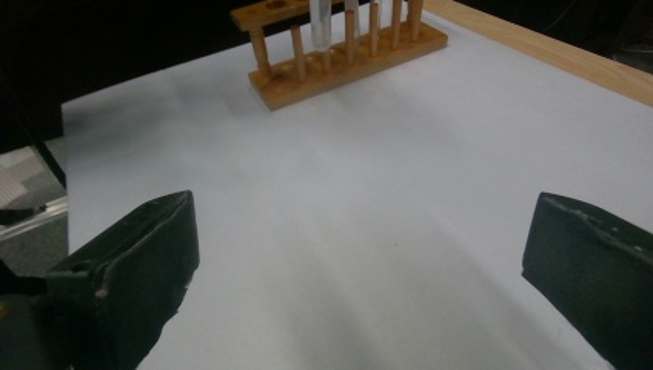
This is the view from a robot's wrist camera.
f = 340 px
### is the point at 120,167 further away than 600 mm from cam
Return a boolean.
false

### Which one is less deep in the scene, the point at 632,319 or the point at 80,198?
point at 632,319

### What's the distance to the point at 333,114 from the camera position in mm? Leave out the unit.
346

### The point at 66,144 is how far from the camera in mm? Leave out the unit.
353

